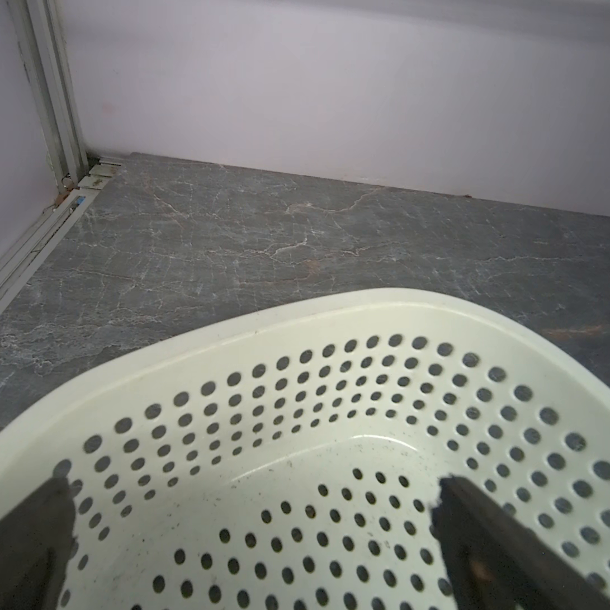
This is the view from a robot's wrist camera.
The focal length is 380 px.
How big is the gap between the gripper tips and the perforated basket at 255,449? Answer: 0.101 m.
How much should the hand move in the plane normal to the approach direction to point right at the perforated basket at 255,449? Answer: Right: 0.002 m and down: 0.069 m.
